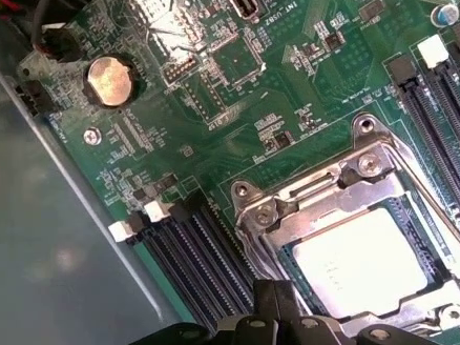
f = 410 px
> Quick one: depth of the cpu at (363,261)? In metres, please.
0.161 m
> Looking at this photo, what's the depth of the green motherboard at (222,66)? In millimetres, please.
160 mm
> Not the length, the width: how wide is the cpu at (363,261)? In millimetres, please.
42 mm
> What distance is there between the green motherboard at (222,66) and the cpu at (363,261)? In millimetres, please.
94 mm
